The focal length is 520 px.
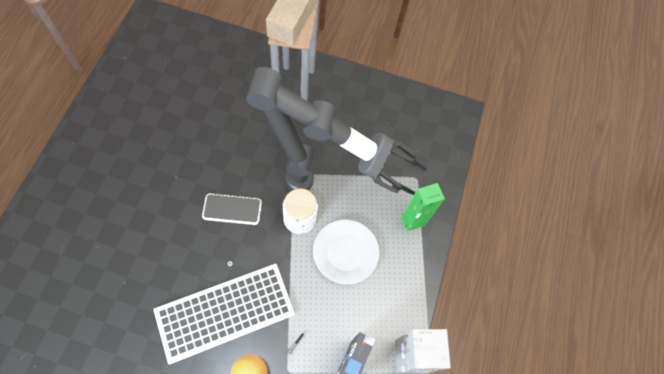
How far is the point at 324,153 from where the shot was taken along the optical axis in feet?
4.592

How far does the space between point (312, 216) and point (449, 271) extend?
112.2cm

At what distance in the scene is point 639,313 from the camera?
2152 millimetres

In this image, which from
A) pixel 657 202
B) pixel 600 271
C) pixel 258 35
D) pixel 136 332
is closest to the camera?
pixel 136 332

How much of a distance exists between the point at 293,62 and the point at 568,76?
5.606 feet

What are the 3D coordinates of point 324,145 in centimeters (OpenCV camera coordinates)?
(-2.1, -11.2, 140.9)

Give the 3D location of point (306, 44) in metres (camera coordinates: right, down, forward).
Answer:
(-0.057, -0.320, 1.154)

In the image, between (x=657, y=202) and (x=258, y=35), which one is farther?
(x=657, y=202)

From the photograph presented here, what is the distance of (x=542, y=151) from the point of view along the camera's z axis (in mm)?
2418

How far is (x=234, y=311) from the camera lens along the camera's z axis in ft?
3.960

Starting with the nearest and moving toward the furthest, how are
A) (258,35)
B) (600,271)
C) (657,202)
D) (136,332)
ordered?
1. (136,332)
2. (258,35)
3. (600,271)
4. (657,202)

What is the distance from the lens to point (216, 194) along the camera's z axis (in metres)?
1.326

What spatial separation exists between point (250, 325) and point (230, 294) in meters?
0.088

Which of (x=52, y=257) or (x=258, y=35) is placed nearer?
(x=52, y=257)

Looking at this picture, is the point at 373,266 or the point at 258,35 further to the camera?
the point at 258,35

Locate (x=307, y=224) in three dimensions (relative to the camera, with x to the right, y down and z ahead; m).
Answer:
(-0.060, 0.091, 1.247)

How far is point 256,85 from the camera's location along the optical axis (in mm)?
958

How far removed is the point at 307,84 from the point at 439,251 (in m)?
0.541

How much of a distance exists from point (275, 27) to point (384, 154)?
0.363 metres

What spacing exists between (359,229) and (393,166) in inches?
8.28

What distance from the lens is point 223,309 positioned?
120.7 cm

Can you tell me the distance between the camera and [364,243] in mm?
1302

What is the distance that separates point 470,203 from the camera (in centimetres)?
229.2
